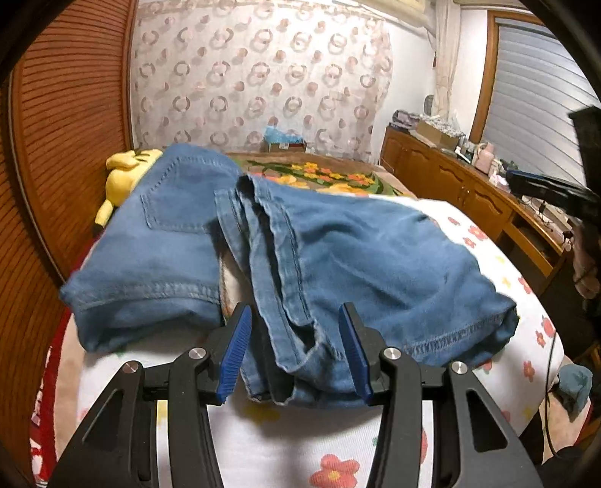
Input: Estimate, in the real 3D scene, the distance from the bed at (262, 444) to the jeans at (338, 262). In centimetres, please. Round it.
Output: 15
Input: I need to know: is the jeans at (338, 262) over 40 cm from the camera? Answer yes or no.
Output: No.
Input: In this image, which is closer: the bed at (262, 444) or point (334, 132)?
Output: bed at (262, 444)
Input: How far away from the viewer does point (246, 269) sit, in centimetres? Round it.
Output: 18
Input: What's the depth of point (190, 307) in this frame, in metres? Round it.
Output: 0.16
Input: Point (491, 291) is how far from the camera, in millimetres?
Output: 181
